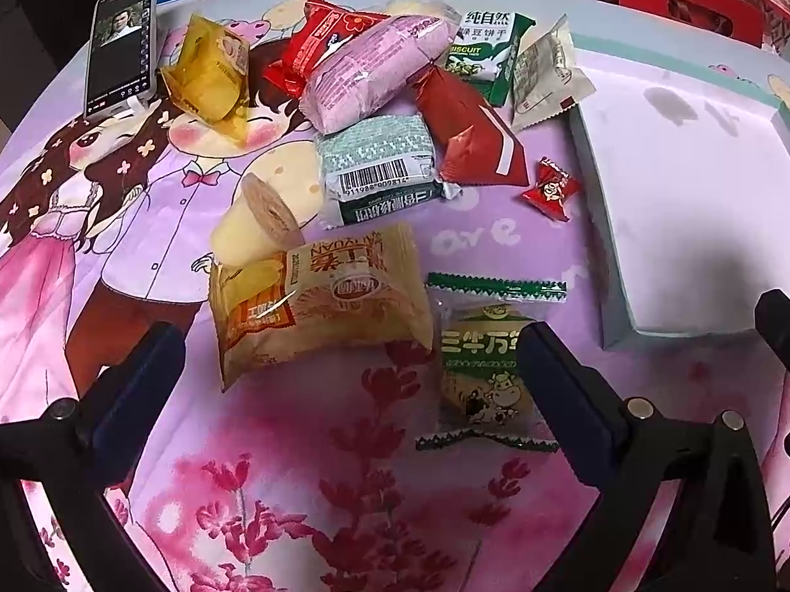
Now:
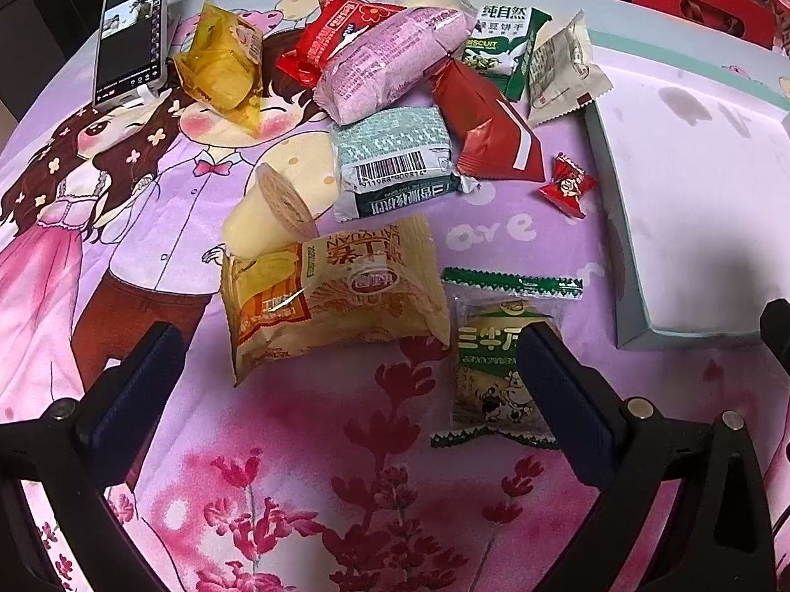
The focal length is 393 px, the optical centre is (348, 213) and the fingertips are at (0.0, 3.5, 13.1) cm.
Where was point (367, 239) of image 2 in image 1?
[349, 246]
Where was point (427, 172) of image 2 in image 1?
[409, 179]
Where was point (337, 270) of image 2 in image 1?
[320, 277]
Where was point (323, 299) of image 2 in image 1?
[307, 305]
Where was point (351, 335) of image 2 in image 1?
[336, 340]
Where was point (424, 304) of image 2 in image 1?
[406, 309]
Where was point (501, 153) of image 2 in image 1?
[484, 159]
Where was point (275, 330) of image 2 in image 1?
[262, 336]
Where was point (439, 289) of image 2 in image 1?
[422, 295]
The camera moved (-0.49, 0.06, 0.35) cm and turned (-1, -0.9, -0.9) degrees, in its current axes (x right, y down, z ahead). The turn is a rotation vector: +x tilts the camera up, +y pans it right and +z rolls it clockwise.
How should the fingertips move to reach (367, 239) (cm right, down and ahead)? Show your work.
Same point in image 1: (349, 246)
Lens distortion: small
Corrected for the turn = (349, 246) rotated by (1, 0.9, 0.9) degrees = (355, 239)
Disparity in x = 355 - 367 = -12 px
Pixels from centre = 355 - 348 = 7 px
Depth = (focal length · move right - pixels from centre · move ahead) / disparity = (393 · (-0.49) - 7 · 0.35) / (-12) = (-192.57 - 2.45) / (-12) = -195.02 / (-12) = 16.3 cm
Right of the camera = (x - centre x) · depth / focal length = (367 - 348) · 16.3 / 393 = 0.8 cm
Down from the camera = (y - centre y) · depth / focal length = (239 - 213) · 16.3 / 393 = 1.1 cm
From the fingertips = (right, down, depth) - fingertips = (0.8, 1.1, 16.3) - (0.0, 3.5, 13.1) = (0.8, -2.4, 3.2) cm
Between the fingers? no
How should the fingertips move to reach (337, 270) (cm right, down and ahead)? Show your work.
Same point in image 1: (320, 277)
Lens distortion: small
Corrected for the turn = (320, 277) rotated by (1, 0.9, 0.9) degrees = (325, 270)
Disparity in x = 325 - 337 = -12 px
Pixels from centre = 325 - 348 = -23 px
Depth = (focal length · move right - pixels from centre · move ahead) / disparity = (393 · (-0.49) - (-23) · 0.35) / (-12) = (-192.57 - (-8.05)) / (-12) = -184.52 / (-12) = 15.4 cm
Right of the camera = (x - centre x) · depth / focal length = (337 - 348) · 15.4 / 393 = -0.4 cm
Down from the camera = (y - centre y) · depth / focal length = (270 - 213) · 15.4 / 393 = 2.2 cm
From the fingertips = (right, down, depth) - fingertips = (-0.4, 2.2, 15.4) - (0.0, 3.5, 13.1) = (-0.4, -1.3, 2.3) cm
Between the fingers? no
